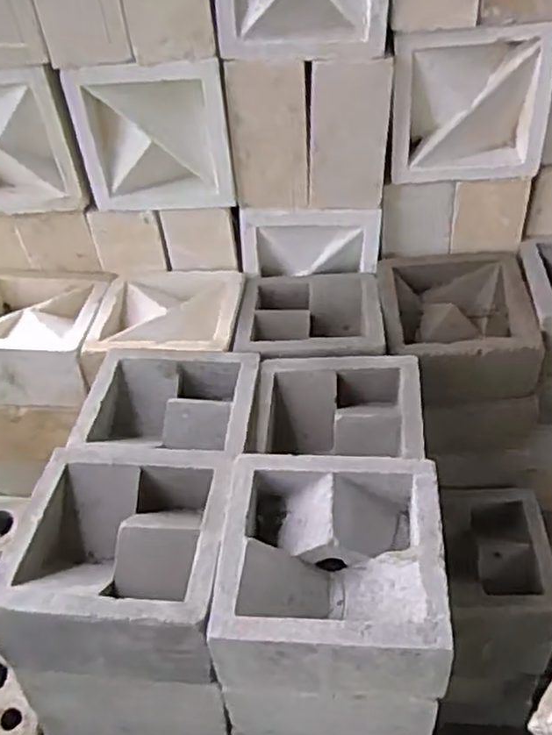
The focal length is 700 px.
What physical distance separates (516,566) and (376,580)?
0.445 m

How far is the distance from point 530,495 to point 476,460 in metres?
0.099

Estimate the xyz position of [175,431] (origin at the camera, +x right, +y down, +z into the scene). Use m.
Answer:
(-0.114, 0.073, 0.795)

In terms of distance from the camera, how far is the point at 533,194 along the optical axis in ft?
3.210

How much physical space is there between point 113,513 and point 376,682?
0.304 meters

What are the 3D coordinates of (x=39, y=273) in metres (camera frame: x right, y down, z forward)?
(-0.349, -0.139, 1.040)

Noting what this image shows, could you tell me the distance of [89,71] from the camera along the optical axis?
0.852 metres

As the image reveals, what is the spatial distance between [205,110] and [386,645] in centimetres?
66.1

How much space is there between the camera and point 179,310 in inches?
38.46

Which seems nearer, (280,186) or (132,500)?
(132,500)

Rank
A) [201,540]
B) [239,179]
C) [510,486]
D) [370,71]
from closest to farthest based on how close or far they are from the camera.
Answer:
[201,540] < [370,71] < [239,179] < [510,486]

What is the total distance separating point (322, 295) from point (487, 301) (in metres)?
0.230

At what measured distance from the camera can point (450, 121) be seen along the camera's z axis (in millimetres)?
919

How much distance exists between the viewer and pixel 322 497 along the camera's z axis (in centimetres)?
66.6

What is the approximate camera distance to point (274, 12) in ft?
2.670

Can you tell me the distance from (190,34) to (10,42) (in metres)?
0.211

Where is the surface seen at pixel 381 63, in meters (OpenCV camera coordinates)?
(0.127, -0.366, 0.852)

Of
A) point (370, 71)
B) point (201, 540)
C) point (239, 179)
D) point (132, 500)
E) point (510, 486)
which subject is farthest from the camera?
point (510, 486)

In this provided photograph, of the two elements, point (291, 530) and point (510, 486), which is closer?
point (291, 530)

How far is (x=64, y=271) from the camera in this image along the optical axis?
1.043 meters

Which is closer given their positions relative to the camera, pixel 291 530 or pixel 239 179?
pixel 291 530

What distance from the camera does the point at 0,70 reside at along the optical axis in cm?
85.3

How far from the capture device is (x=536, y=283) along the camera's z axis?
3.412 ft
